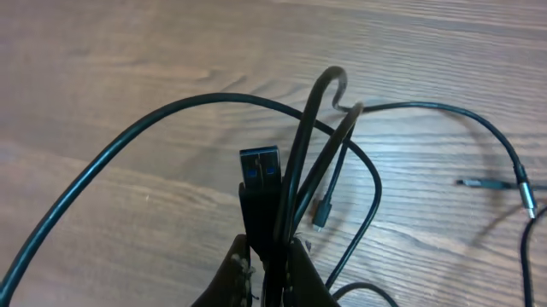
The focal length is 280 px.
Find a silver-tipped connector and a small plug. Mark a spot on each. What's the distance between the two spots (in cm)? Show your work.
Silver-tipped connector: pixel (526, 194), depth ≈ 24.7 cm
Small plug: pixel (323, 208), depth ≈ 26.1 cm
Gap across the image ≈ 18.1 cm
Depth gap = 26.1 − 24.7 = 1.4 cm
Total distance = √(gap across the image² + depth gap²) = √(18.1² + 1.4²) = 18.2 cm
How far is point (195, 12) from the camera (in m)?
0.305
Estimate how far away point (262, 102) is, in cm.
28.1
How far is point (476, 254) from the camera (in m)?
0.247
